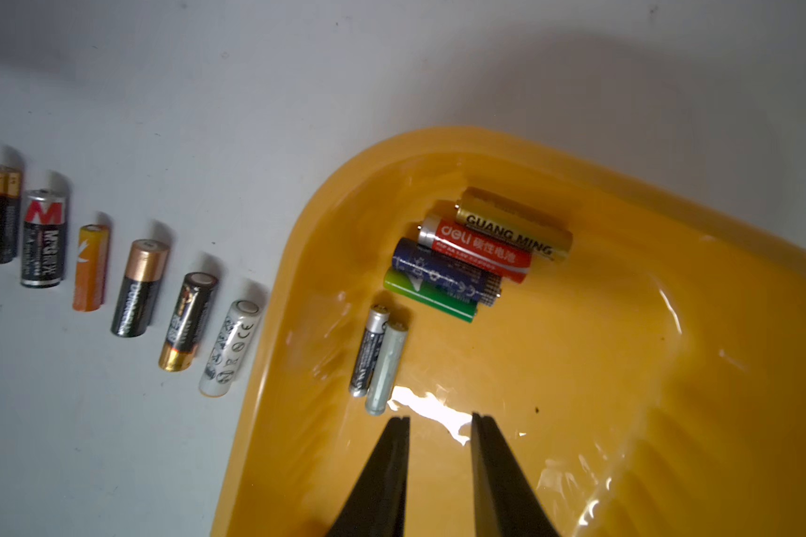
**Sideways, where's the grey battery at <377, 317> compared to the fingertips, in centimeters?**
3 cm left.

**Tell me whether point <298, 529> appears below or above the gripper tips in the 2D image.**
Point <298, 529> appears below the gripper tips in the 2D image.

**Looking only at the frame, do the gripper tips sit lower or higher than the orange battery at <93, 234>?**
In the frame, the gripper tips appear lower than the orange battery at <93, 234>.

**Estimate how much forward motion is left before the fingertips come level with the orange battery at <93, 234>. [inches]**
About 3 in, forward only.

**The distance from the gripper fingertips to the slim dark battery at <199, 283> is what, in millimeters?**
About 135 mm from the slim dark battery at <199, 283>.

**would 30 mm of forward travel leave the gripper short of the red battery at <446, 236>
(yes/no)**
yes

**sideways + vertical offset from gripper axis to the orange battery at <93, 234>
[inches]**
The sideways and vertical offset from the gripper's axis to the orange battery at <93, 234> is 7 in left and 1 in up.

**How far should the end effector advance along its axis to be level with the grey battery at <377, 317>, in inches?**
About 2 in along the axis.

